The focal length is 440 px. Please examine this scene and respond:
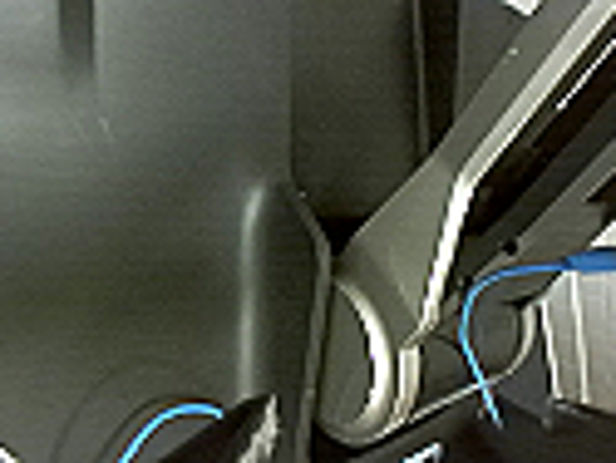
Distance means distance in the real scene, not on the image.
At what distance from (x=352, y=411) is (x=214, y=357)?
0.094 meters

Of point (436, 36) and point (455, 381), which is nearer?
point (455, 381)

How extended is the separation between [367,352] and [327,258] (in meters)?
0.061

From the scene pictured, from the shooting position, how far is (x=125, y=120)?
9.31 inches

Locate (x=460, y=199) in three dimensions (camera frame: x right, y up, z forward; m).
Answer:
(0.082, 0.017, 0.234)

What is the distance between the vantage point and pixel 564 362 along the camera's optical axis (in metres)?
1.489

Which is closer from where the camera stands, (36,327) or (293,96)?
(36,327)

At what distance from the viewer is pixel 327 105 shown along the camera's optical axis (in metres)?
0.366

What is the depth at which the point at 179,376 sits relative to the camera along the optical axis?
268mm

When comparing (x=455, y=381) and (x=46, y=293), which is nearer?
(x=46, y=293)

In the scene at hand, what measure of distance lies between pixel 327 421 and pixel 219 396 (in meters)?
0.074

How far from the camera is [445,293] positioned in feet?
0.806

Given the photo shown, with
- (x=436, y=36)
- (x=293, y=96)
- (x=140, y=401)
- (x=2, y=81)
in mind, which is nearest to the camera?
(x=2, y=81)

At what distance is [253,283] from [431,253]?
0.378ft

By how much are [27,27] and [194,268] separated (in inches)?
5.64

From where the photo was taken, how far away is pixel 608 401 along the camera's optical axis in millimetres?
1459

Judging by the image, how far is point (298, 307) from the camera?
283 mm

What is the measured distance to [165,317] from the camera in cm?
25.9

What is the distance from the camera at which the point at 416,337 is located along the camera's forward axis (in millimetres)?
250

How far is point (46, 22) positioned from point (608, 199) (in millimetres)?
325

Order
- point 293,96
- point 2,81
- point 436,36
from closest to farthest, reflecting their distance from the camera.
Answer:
1. point 2,81
2. point 293,96
3. point 436,36

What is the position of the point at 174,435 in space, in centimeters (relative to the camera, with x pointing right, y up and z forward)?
(-8.1, -12.4, 26.7)

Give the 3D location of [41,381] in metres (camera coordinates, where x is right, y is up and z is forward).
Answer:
(-0.133, -0.075, 0.223)
